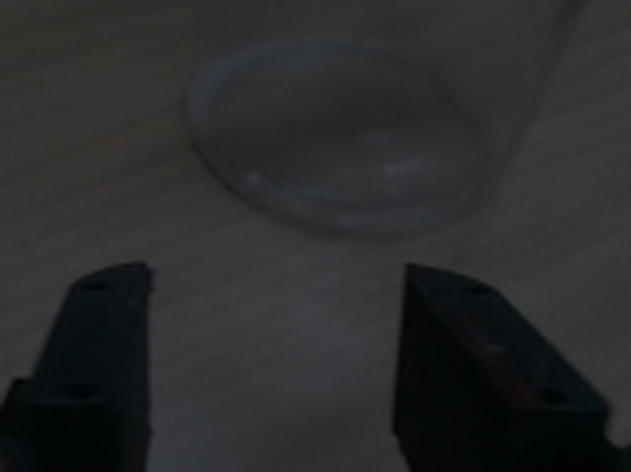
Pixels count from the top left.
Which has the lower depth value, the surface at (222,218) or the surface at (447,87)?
surface at (447,87)
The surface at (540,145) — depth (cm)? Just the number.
22.3
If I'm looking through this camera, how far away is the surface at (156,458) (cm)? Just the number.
14.1
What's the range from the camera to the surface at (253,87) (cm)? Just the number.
17.0
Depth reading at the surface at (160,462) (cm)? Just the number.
14.1
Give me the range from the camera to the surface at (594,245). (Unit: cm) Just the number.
20.0
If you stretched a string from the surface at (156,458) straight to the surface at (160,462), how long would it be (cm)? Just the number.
0.1
